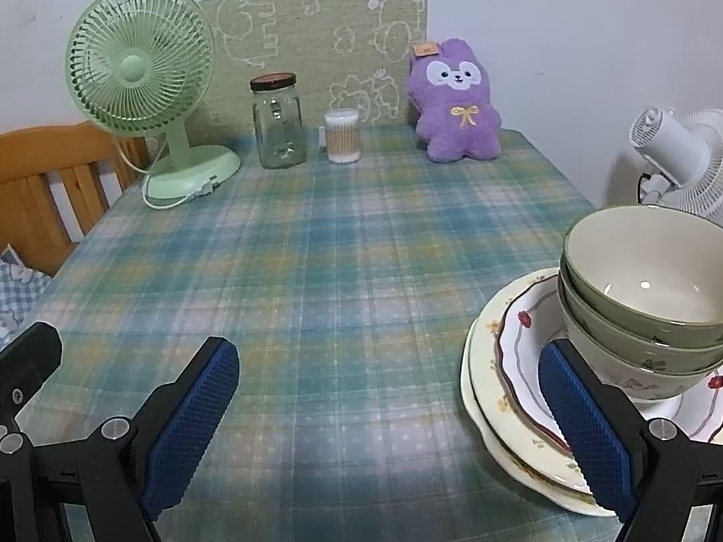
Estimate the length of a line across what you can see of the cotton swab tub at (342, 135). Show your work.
Actual size ≈ 8.5 cm
Opposite edges: (341, 109), (343, 163)
Size in the image = sqrt((343 - 341)^2 + (163 - 109)^2) = 54 px
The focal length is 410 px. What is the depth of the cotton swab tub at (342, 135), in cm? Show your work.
Depth = focal length * actual size / size in the image = 410 * 8.5 / 54 = 64.5 cm
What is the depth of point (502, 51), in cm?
68.6
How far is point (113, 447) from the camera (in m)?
0.061
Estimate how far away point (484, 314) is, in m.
0.288
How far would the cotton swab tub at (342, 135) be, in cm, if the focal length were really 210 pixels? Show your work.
Depth = focal length * actual size / size in the image = 210 * 8.5 / 54 = 33.1 cm
